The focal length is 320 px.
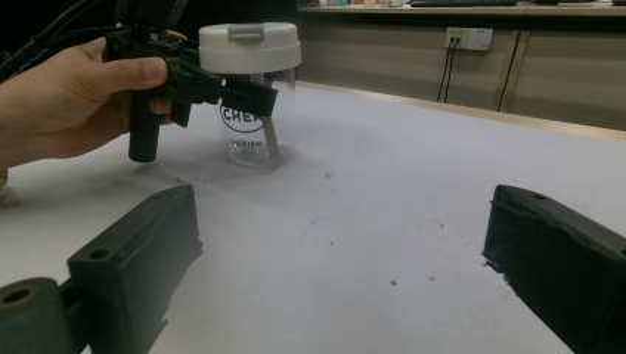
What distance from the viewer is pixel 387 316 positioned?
160mm

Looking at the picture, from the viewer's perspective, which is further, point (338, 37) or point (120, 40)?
point (338, 37)

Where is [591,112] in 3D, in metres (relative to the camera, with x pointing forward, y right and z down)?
(1.216, 1.064, -0.244)

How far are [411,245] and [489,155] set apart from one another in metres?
0.163

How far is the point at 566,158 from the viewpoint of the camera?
11.85 inches

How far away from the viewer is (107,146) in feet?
1.165

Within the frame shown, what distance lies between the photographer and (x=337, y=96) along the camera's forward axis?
48.9 cm

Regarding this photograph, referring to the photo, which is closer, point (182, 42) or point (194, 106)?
point (182, 42)

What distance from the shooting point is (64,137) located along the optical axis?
0.238 meters

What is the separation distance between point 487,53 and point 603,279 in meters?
1.498

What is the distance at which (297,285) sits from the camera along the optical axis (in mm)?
179

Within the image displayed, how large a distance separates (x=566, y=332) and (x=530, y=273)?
1.3cm

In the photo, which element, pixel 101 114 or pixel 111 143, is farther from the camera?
pixel 111 143

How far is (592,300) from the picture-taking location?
6.3 centimetres

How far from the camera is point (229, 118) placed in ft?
0.864

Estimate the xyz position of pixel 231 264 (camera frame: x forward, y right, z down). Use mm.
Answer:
(195, -50, 54)

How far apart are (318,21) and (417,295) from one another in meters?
1.614

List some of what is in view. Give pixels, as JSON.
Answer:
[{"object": "clear jar", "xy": [254, 129]}]
